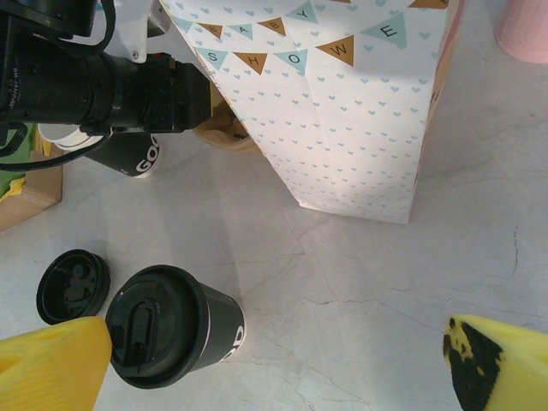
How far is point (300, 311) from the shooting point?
0.327m

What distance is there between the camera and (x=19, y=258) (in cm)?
49.5

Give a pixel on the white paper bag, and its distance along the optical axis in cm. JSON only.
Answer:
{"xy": [342, 112], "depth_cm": 17.7}

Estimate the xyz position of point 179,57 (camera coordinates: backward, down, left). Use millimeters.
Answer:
(-523, -233, 142)

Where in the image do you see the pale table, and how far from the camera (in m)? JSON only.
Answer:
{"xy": [342, 283], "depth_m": 0.322}

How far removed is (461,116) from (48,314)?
507mm

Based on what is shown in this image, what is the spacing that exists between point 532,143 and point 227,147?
29.2cm

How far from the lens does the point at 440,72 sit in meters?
0.144

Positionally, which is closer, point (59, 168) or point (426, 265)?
point (426, 265)

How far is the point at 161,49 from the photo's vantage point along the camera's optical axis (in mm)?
548

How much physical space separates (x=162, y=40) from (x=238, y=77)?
0.462 m

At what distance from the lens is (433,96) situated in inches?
5.95

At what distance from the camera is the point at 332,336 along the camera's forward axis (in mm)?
309

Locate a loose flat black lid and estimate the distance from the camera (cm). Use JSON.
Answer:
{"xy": [73, 285], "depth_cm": 41.8}

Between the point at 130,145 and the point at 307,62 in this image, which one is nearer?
the point at 307,62

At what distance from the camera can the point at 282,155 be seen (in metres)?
0.244

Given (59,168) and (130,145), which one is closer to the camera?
(130,145)

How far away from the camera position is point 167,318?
0.237 m

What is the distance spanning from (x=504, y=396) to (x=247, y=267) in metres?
0.303

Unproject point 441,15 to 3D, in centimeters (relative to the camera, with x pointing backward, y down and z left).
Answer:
(-10.8, -6.2, -5.5)
